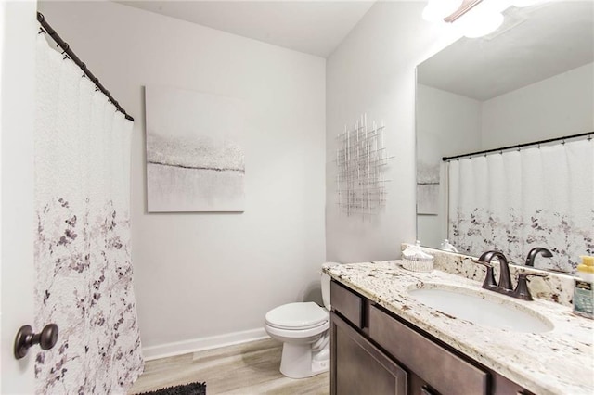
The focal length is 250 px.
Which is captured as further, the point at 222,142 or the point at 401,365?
the point at 222,142

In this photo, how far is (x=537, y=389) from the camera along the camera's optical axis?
1.50 feet

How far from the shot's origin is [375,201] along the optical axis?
176cm

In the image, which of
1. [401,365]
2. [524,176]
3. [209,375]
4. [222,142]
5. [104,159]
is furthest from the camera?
[222,142]

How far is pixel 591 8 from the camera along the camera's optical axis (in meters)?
0.83

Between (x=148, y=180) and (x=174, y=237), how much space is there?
0.49 metres

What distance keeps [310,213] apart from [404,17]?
1645 mm

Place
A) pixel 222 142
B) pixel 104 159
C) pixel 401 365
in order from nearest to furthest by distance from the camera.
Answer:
pixel 401 365
pixel 104 159
pixel 222 142

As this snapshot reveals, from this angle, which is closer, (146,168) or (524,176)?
(524,176)

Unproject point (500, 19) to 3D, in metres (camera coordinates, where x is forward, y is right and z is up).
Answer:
(1.06, 0.88, 0.77)

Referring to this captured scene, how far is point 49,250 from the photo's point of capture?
3.01 ft

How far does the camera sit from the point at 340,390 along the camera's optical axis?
1.17 m

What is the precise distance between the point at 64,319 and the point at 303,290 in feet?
5.80

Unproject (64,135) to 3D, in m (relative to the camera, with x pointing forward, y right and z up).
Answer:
(1.01, -0.95, 0.25)

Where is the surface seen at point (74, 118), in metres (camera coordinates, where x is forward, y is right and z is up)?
(1.07, -0.97, 0.35)

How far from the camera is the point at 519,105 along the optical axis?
3.31 feet

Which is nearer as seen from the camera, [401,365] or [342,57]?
[401,365]

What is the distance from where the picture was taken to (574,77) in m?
0.86

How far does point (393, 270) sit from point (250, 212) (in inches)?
52.6

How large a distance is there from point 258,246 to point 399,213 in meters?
1.25

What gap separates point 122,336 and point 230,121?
1718mm

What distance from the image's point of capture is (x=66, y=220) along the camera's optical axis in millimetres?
1017

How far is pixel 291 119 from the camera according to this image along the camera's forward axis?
2350 mm
